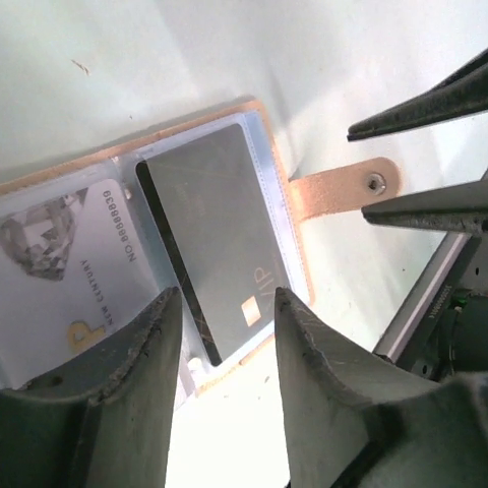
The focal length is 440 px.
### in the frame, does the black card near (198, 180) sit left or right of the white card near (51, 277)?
right

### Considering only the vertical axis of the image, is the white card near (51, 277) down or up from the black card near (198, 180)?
down

